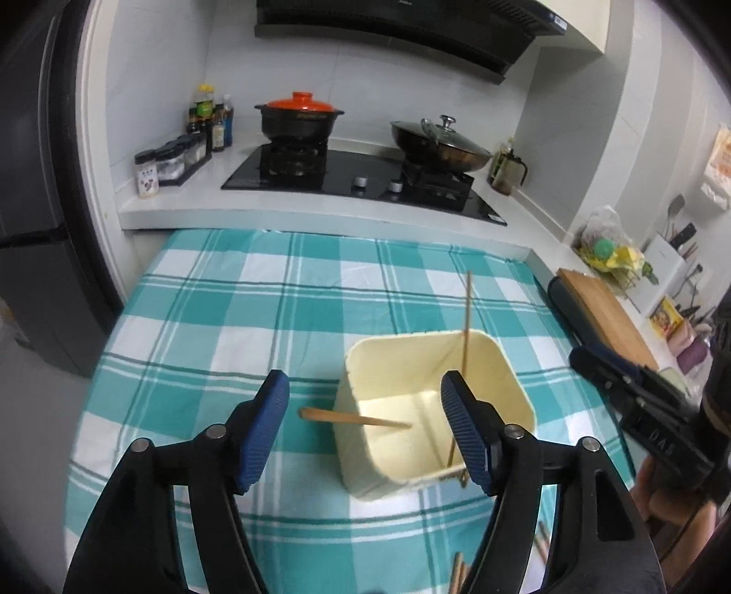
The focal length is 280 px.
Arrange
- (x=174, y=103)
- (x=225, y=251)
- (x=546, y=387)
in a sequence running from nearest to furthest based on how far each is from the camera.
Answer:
(x=546, y=387), (x=225, y=251), (x=174, y=103)

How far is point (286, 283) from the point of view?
44.9 cm

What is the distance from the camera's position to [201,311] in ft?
1.22

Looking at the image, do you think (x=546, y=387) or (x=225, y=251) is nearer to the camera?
(x=546, y=387)

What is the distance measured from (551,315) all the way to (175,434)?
718mm

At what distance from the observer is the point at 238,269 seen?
450mm

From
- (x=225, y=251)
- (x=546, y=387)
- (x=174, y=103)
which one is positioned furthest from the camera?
(x=174, y=103)

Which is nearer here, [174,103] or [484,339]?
[484,339]

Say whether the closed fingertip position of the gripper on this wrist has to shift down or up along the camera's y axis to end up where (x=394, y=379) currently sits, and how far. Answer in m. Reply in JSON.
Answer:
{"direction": "down", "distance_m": 0.049}

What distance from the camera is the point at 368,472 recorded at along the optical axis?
17.7cm

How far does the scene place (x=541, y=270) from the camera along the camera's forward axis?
0.60m

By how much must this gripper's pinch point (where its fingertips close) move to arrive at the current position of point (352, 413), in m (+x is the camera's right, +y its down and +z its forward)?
(-0.008, 0.049, 0.073)

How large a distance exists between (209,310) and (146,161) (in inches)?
16.25

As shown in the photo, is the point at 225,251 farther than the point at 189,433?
Yes

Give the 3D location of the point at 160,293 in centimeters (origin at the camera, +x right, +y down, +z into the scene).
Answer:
(-33.2, -1.5, 37.6)

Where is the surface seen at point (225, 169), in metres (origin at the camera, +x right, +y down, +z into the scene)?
(-0.376, -0.363, 0.644)

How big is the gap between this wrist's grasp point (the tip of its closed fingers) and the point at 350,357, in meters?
0.10

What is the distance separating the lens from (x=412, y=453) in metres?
0.28

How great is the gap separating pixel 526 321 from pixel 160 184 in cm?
89.4

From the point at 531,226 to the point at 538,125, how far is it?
1.509 ft

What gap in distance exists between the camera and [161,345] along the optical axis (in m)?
0.31

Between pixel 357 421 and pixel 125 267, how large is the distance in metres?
0.67

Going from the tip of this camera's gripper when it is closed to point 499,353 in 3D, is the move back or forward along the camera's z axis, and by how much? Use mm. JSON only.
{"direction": "forward", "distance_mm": 127}

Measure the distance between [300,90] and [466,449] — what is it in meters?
1.08

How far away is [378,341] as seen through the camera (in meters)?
0.25

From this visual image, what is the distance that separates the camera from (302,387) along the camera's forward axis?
324 mm

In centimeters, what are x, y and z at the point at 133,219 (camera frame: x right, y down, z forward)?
(-51.3, -18.5, 45.4)
